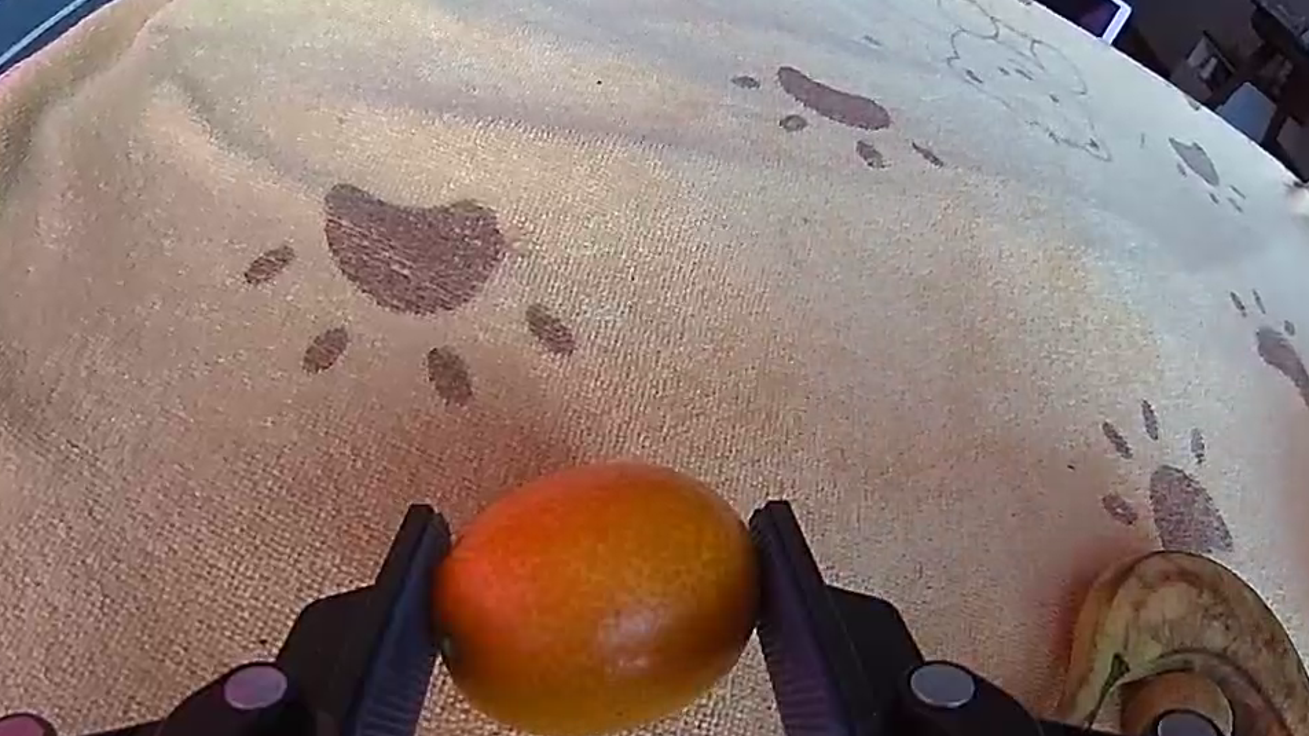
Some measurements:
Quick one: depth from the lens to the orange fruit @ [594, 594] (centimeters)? 9.8
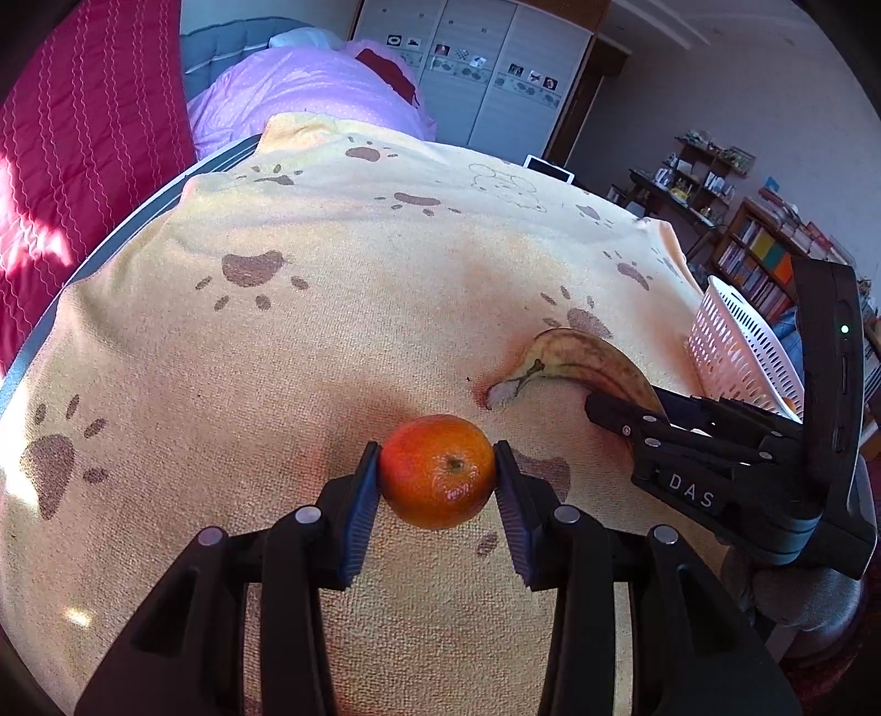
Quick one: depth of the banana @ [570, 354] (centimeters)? 18.0
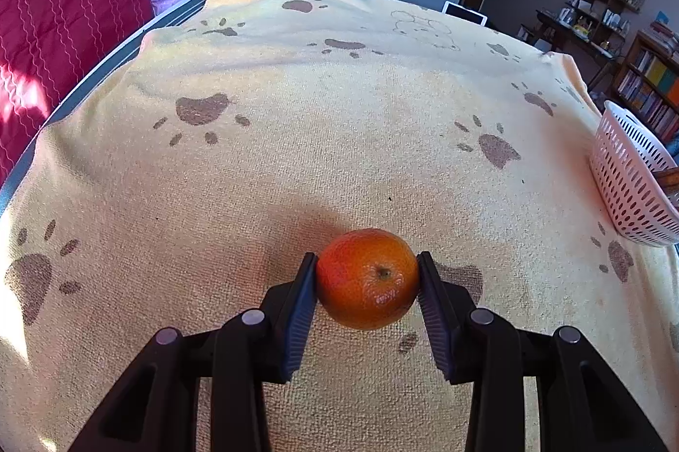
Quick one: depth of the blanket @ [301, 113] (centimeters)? 20.7
